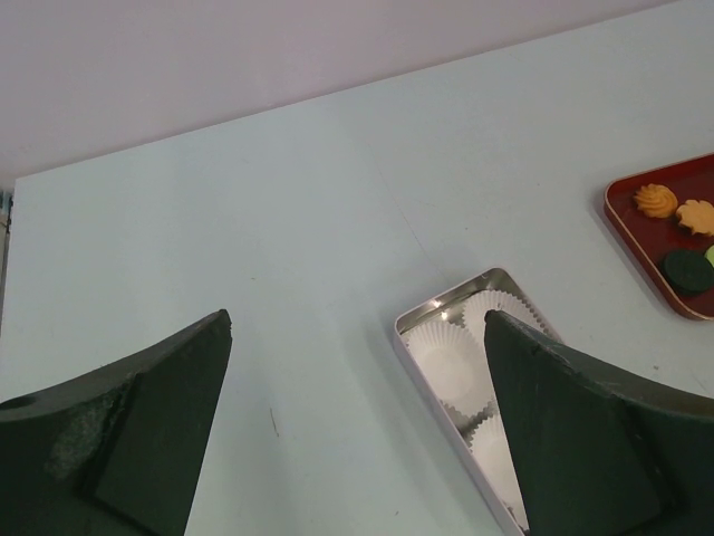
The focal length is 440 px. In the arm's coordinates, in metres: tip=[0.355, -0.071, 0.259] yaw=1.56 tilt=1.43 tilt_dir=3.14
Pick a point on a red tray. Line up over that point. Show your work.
Red tray: at (650, 237)
Going straight down, the gripper lands at: (379, 448)
Offset right in the picture ≈ 0.280 m
Offset up in the picture ≈ 0.193 m
Picture right, in the arm's axes = (cos(yaw), sin(yaw)) = (cos(1.56), sin(1.56)) = (0.011, 1.000)
Picture up, in the arm's axes = (-sin(yaw), cos(yaw)) = (-1.000, 0.011)
Move = offset right × picture right + offset up × picture up = 0.280 × (0.011, 1.000) + 0.193 × (-1.000, 0.011) = (-0.190, 0.282) m
Target = tip + move = (0.355, -0.071) + (-0.190, 0.282) = (0.165, 0.211) m
Distance to move = √((-0.190)² + 0.282²) = 0.340 m
Lined up to begin with (within 0.02 m)? 0.340 ≥ 0.02, so no
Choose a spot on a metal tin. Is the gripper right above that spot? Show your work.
Metal tin: at (494, 279)
Going straight down, the gripper lands at: (379, 448)
Offset right in the picture ≈ 0.107 m
Offset up in the picture ≈ 0.131 m
Picture right, in the arm's axes = (cos(yaw), sin(yaw)) = (cos(1.56), sin(1.56)) = (0.011, 1.000)
Picture up, in the arm's axes = (-sin(yaw), cos(yaw)) = (-1.000, 0.011)
Move = offset right × picture right + offset up × picture up = 0.107 × (0.011, 1.000) + 0.131 × (-1.000, 0.011) = (-0.130, 0.108) m
Target = tip + move = (0.355, -0.071) + (-0.130, 0.108) = (0.225, 0.037) m
Distance to move = √((-0.130)² + 0.108²) = 0.169 m
Lined up (within 0.02 m)? 0.169 ≥ 0.02, so no
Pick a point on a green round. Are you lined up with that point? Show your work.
Green round: at (687, 270)
Going straight down, the gripper lands at: (379, 448)
Offset right in the picture ≈ 0.295 m
Offset up in the picture ≈ 0.148 m
Picture right, in the arm's axes = (cos(yaw), sin(yaw)) = (cos(1.56), sin(1.56)) = (0.011, 1.000)
Picture up, in the arm's axes = (-sin(yaw), cos(yaw)) = (-1.000, 0.011)
Move = offset right × picture right + offset up × picture up = 0.295 × (0.011, 1.000) + 0.148 × (-1.000, 0.011) = (-0.145, 0.297) m
Target = tip + move = (0.355, -0.071) + (-0.145, 0.297) = (0.210, 0.226) m
Distance to move = √((-0.145)² + 0.297²) = 0.331 m
Lined up (within 0.02 m)? 0.331 ≥ 0.02, so no
